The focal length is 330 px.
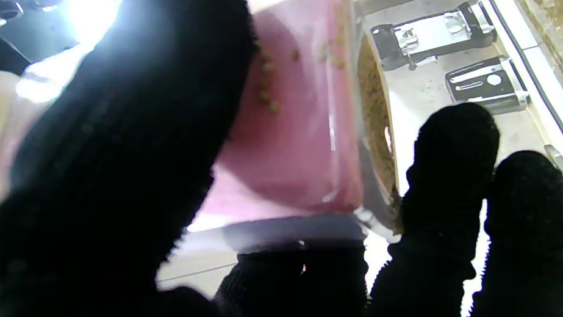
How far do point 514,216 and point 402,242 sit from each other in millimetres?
31

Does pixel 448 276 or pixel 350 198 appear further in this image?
pixel 448 276

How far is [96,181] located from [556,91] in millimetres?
666

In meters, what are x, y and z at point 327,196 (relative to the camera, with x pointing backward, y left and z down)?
(-0.070, -0.010, 0.008)

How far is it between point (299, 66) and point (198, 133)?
0.099 feet

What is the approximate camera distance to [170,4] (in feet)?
0.184

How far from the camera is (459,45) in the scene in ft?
2.067

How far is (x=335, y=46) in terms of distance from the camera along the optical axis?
7.5 cm

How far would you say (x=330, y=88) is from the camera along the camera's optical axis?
0.239ft

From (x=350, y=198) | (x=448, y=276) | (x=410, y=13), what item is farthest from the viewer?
(x=410, y=13)

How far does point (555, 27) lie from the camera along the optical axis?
0.452 m

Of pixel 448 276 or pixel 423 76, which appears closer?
pixel 448 276

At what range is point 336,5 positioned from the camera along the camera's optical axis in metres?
0.078

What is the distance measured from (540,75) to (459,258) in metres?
0.611

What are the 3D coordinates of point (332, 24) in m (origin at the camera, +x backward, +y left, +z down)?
(-0.077, -0.012, -0.031)

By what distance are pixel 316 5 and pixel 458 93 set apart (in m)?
0.599

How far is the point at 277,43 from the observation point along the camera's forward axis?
79 mm

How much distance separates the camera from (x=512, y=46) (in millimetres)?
591

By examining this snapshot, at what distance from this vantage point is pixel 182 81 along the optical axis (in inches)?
2.23

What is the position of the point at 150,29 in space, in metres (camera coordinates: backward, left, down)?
(-0.055, 0.021, -0.020)

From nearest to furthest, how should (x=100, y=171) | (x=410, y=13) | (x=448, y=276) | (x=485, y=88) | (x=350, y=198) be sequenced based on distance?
(x=100, y=171), (x=350, y=198), (x=448, y=276), (x=485, y=88), (x=410, y=13)

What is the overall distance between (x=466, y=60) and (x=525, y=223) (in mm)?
633

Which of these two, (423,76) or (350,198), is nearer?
(350,198)
